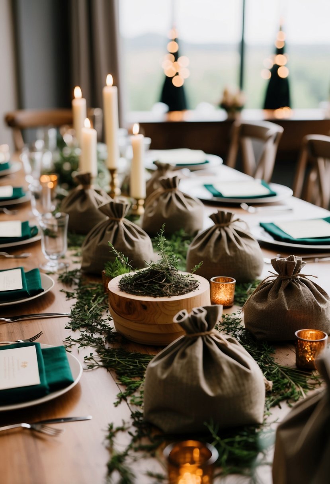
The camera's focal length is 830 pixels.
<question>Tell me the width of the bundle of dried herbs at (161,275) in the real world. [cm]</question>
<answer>12.6 cm</answer>
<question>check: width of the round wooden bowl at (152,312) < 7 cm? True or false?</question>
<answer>false</answer>
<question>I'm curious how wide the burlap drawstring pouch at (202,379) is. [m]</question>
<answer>0.162 m</answer>
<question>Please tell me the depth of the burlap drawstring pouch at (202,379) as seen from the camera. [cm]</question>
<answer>101.7 cm</answer>
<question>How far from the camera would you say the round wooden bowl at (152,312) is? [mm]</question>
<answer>1204 mm</answer>
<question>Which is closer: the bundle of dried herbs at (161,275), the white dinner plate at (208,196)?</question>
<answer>the bundle of dried herbs</answer>
